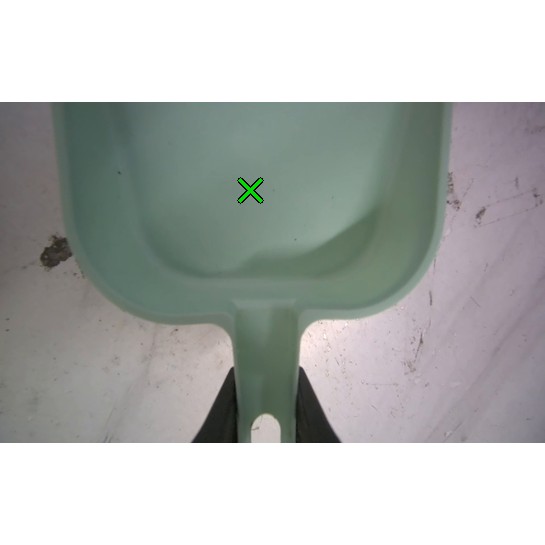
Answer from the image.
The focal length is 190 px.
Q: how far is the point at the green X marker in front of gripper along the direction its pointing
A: 1.6 in.
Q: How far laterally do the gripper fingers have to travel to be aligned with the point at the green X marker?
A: 0.3 in left.
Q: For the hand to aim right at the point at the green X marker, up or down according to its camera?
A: Up.
